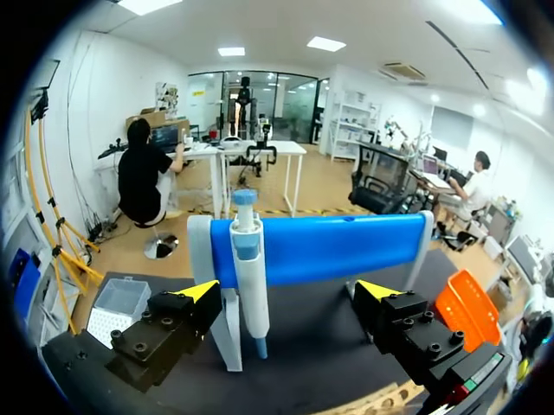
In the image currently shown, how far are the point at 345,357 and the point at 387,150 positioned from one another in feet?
10.325

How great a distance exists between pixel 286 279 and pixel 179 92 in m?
5.442

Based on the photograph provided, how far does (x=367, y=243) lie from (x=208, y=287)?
0.163 meters

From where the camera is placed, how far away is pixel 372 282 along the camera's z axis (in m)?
0.428

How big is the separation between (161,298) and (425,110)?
6.849m

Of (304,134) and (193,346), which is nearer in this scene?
(193,346)

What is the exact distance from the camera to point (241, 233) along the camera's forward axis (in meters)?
0.123

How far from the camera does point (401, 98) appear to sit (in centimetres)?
365.0

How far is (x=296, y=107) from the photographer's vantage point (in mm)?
4855

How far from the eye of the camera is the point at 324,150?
460.9cm

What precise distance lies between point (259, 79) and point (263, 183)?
380.5cm

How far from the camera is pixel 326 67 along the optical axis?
3726 millimetres

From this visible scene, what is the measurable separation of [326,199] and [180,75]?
484.7 centimetres

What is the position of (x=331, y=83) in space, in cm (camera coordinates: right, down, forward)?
(113.4, -332.5, 360.4)

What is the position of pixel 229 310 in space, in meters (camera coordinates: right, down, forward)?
(-0.114, 0.190, 0.323)

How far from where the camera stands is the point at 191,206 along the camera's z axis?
2021 mm

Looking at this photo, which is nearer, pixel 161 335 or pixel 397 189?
pixel 161 335

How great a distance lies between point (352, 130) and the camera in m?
3.992

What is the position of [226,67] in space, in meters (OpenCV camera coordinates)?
(-1.702, -4.249, 3.715)

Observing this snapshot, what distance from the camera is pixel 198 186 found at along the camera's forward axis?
2508mm

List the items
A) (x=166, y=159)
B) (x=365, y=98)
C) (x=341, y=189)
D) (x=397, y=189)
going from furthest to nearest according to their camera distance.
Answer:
(x=365, y=98), (x=341, y=189), (x=397, y=189), (x=166, y=159)

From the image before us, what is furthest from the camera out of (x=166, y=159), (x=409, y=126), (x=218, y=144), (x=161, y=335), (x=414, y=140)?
(x=409, y=126)

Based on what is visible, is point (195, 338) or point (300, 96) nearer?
point (195, 338)
